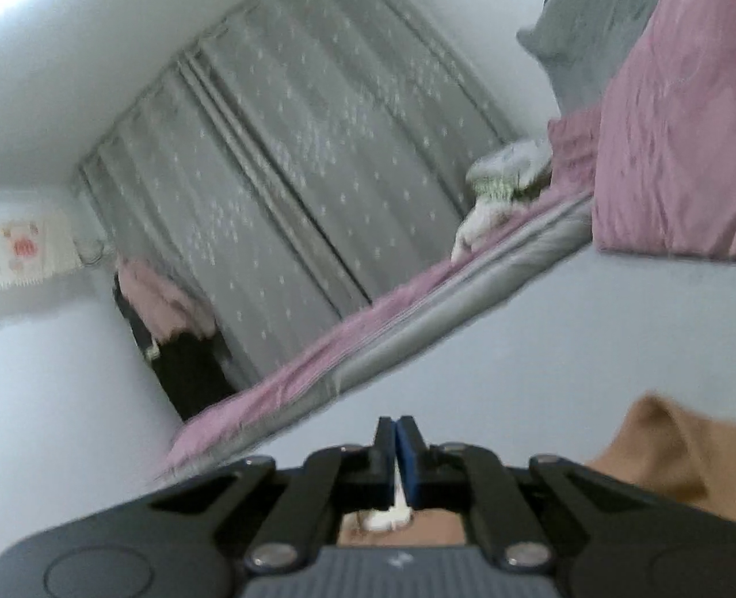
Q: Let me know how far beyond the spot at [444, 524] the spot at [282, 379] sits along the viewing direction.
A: 81cm.
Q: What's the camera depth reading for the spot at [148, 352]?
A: 243cm.
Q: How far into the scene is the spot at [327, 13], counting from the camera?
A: 222cm.
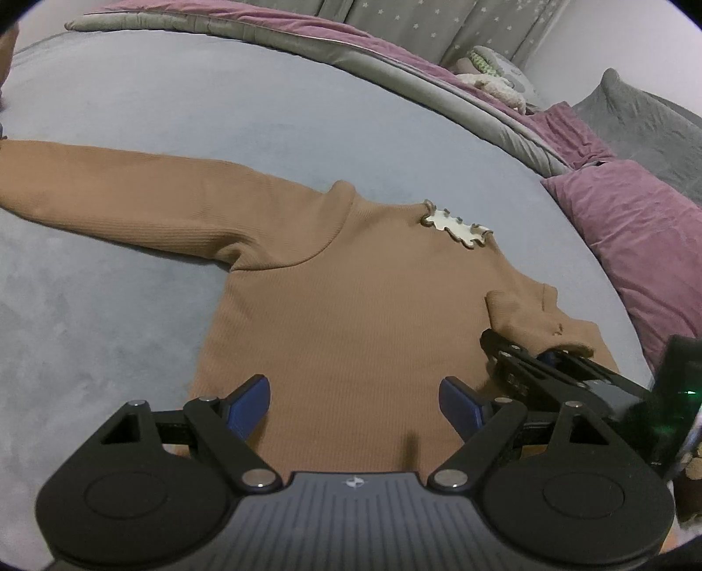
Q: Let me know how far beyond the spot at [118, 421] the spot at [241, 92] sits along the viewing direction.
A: 33cm.
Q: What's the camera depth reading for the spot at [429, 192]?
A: 41cm.
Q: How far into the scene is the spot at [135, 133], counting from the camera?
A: 26cm.
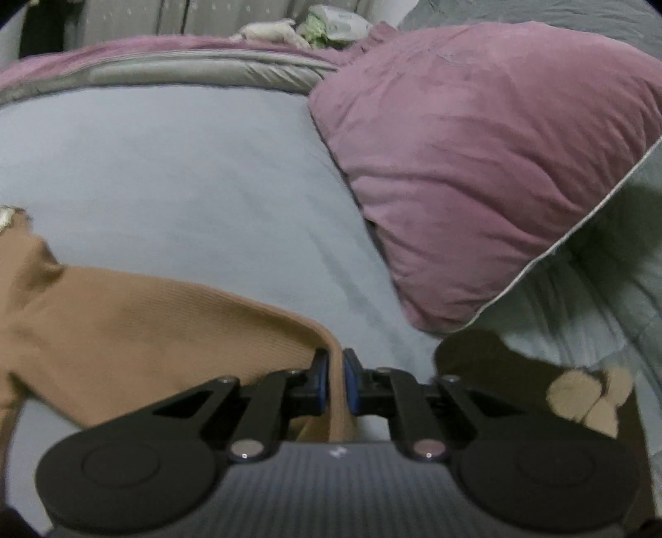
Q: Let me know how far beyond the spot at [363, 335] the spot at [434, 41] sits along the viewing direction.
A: 6cm.
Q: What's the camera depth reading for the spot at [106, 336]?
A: 15cm.
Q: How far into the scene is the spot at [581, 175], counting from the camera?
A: 17cm.
